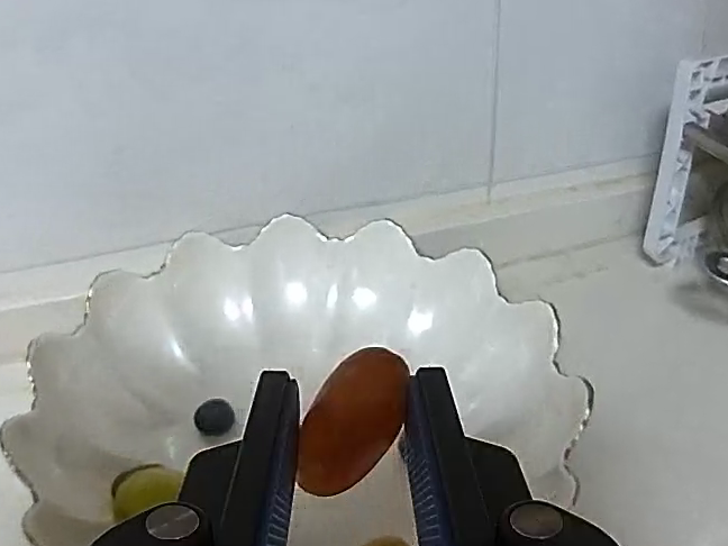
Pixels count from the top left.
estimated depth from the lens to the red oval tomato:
119 millimetres
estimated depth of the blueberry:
365 millimetres
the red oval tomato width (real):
17 millimetres
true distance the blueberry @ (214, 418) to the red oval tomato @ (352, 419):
269 millimetres
